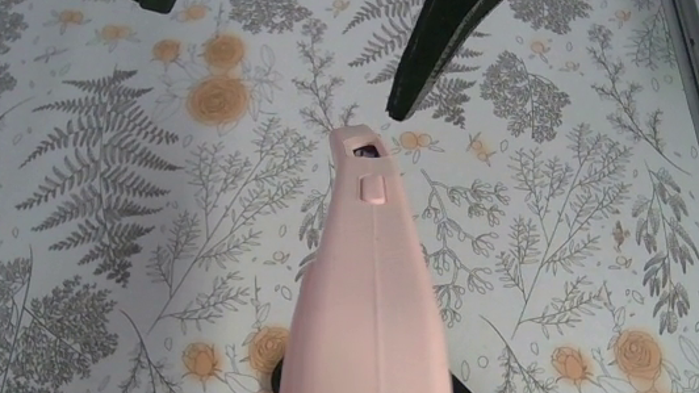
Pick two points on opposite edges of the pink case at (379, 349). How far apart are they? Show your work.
Actual size ≈ 2.1 cm
Edge pixels: (287, 349), (446, 349)
Size in the image = 446 - 287 = 159 px
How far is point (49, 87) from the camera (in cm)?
37.9
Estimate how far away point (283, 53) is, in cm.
39.3
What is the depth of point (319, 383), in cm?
7.1
